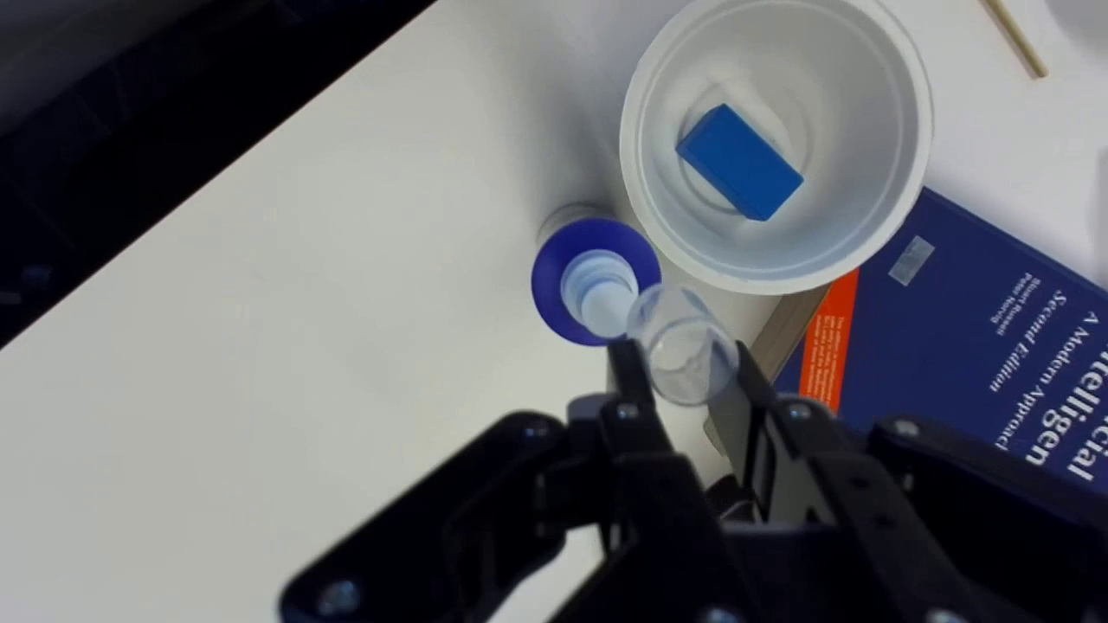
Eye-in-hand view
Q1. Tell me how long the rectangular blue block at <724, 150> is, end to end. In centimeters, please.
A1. 6.5 cm.

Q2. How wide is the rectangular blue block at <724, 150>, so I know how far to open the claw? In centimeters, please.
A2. That'd be about 3.5 cm.

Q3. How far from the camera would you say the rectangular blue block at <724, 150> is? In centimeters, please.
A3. The rectangular blue block at <724, 150> sits about 35.2 cm away.

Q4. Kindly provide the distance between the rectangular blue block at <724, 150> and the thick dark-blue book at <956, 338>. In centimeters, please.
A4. roughly 17.2 cm

